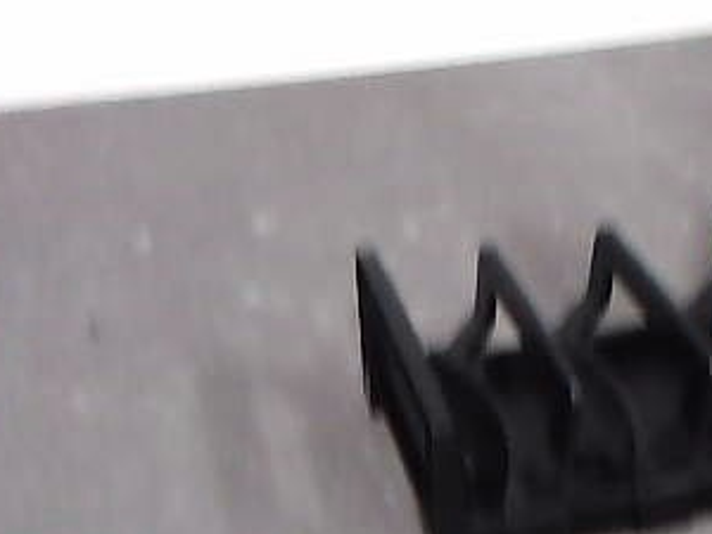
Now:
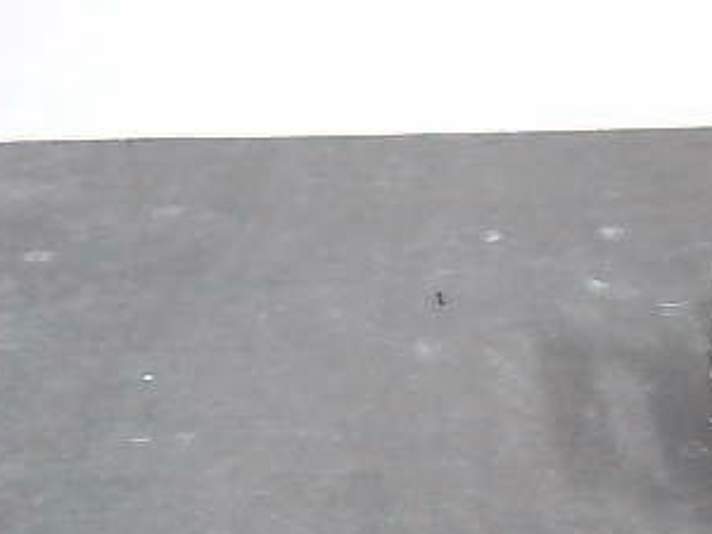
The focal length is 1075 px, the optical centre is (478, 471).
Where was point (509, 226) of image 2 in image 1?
[159, 229]
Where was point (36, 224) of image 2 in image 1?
out of view
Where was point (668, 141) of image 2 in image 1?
[316, 96]
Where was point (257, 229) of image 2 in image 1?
out of view
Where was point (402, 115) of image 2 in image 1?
[32, 86]
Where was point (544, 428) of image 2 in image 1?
[207, 483]
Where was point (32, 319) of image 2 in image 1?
out of view
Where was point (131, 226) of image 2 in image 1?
out of view
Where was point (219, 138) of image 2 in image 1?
out of view
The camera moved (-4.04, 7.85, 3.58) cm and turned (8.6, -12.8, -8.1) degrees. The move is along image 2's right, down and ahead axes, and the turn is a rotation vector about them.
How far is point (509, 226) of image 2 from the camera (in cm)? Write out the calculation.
Match in image 1: (159, 229)
Lens distortion: small
With the camera's turn undone = (159, 229) rotated by (-8.6, 12.8, 8.1) degrees = (436, 377)
Parallax in y = 377 - 226 = 151 px
Pixels from centre = 377 - 471 = -94 px
Depth = (focal length * move down - pixels from centre * move ahead) / parallax = (1075 * 7.85 - (-94) * 3.58) / 151 = (8438.75 - (-336.52)) / 151 = 8775.27 / 151 = 58.1 cm
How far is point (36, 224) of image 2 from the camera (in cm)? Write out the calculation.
Match in image 1: out of view, so can't triangulate
Depth ~ 60.1 cm
